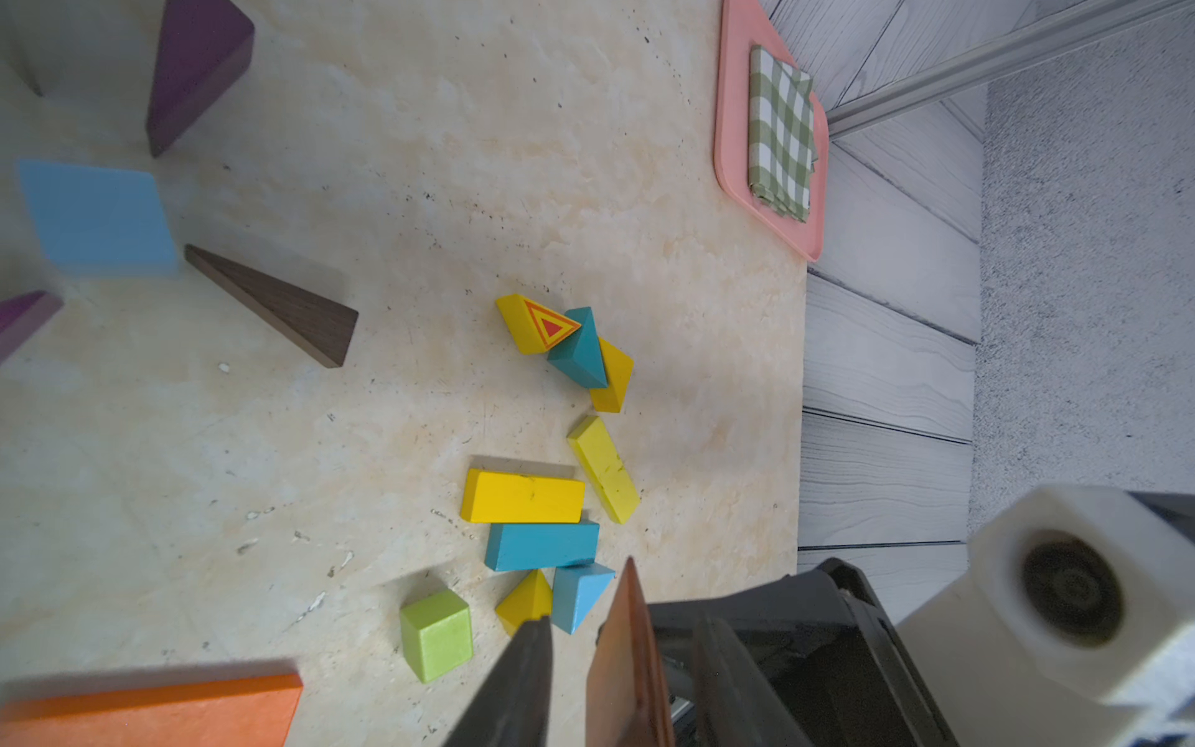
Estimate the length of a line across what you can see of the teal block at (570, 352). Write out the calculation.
Physical size ≈ 3.8 cm
Edges: (547, 357), (599, 346)
Apparent size = sqrt((599 - 547)^2 + (357 - 346)^2) = 53 px
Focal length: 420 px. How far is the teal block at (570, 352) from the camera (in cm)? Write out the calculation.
Distance from the camera = focal length * physical size / apparent size = 420 * 3.8 / 53 = 30.1 cm
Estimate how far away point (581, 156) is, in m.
0.33
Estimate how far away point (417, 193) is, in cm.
24.2
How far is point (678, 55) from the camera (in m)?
0.42
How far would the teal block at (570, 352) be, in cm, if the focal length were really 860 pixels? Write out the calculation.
Distance from the camera = focal length * physical size / apparent size = 860 * 3.8 / 53 = 61.7 cm
